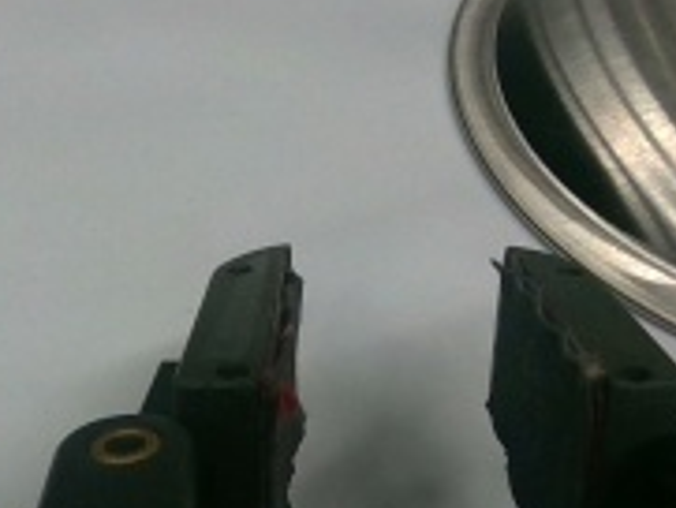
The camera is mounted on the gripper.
Q1. nearer the camera? the point at column 423, row 293 or the point at column 192, row 98
A1. point at column 423, row 293

Q2. please estimate depth for the point at column 296, row 267
Report lengths in inches. Digits only.
A2. 5.6

Q3. Now find how far the point at column 80, row 472 is from the point at column 296, row 267. Report lengths in inches. Digits only.
A3. 3.2

Q4. Tell me the distance from the camera to the point at column 438, row 263. Report lengths in inches. Digits only.
A4. 5.6

Q5. Camera distance of the point at column 80, row 472? Report lengths in inches. Digits only.
A5. 2.5

Q6. Tell me the distance from the camera to the point at column 446, row 352. Report lengths in inches. Digits only.
A6. 5.1

